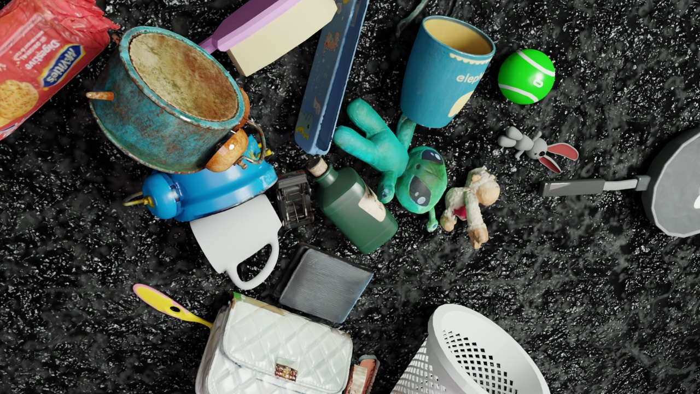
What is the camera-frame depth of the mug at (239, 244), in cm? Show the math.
Edge pixels: (204, 253), (281, 224)
Actual size across the view ~ 9.7 cm
Size in pixels = sqrt((281 - 204)**2 + (253 - 224)**2) = 82 px
Focal length ~ 500 px
Depth = focal length * actual size / size in pixels = 500 * 9.7 / 82 = 59.1 cm
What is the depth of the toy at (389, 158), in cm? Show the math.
Edge pixels: (347, 106), (438, 222)
Actual size across the view ~ 17.9 cm
Size in pixels = sqrt((438 - 347)**2 + (222 - 106)**2) = 147 px
Depth = focal length * actual size / size in pixels = 500 * 17.9 / 147 = 60.9 cm
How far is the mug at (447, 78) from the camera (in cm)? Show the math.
Edge pixels: (464, 22), (424, 126)
Actual size across the view ~ 12.8 cm
Size in pixels = sqrt((464 - 424)**2 + (126 - 22)**2) = 111 px
Depth = focal length * actual size / size in pixels = 500 * 12.8 / 111 = 57.7 cm
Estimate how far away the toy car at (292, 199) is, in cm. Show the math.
Edge pixels: (287, 172), (299, 226)
Actual size across the view ~ 6.7 cm
Size in pixels = sqrt((299 - 287)**2 + (226 - 172)**2) = 55 px
Depth = focal length * actual size / size in pixels = 500 * 6.7 / 55 = 60.9 cm
